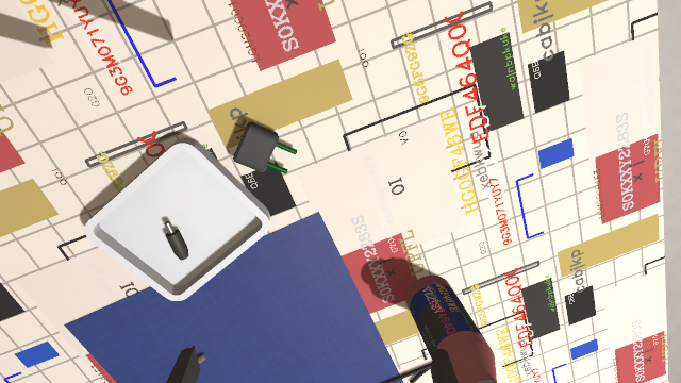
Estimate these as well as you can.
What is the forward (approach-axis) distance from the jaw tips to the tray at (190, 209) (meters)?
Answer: Along where the gripper points, the separation between its tips and the tray at (190, 209) is 0.219 m.
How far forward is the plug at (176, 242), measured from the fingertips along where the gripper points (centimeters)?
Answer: In the gripper's forward direction, the gap from the tips to the plug at (176, 242) measures 20.2 cm.
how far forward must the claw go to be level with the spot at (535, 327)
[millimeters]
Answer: Along the tool axis, the spot at (535, 327) sits beyond the tool tip by 251 mm.
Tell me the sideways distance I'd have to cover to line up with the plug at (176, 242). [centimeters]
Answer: The side-to-side move that centers the gripper on the plug at (176, 242) is 13.3 cm to the left.
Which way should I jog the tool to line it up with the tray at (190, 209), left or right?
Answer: With the gripper as reference, the tray at (190, 209) sits to the left.
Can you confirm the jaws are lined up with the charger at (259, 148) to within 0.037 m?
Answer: no
